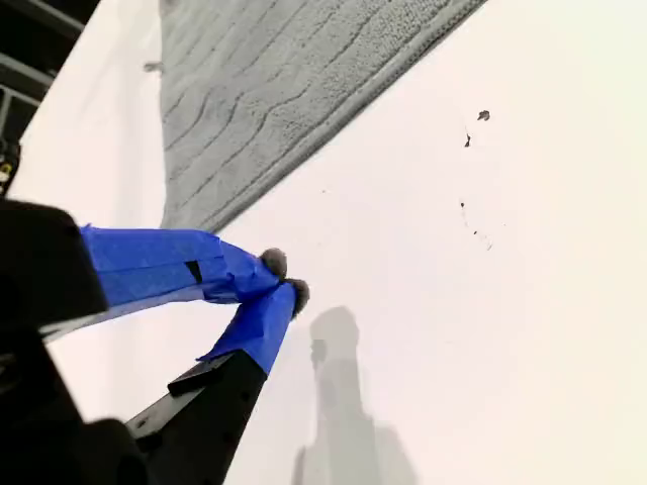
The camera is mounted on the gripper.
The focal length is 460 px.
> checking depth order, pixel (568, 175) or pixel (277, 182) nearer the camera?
pixel (568, 175)
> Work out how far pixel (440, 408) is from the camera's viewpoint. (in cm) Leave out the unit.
12.8
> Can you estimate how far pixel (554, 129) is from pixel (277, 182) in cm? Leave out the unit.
11.5
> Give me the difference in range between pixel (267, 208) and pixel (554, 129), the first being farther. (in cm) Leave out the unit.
8.0
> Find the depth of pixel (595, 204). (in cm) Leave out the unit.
11.4
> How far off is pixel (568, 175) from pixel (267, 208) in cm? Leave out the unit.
12.4
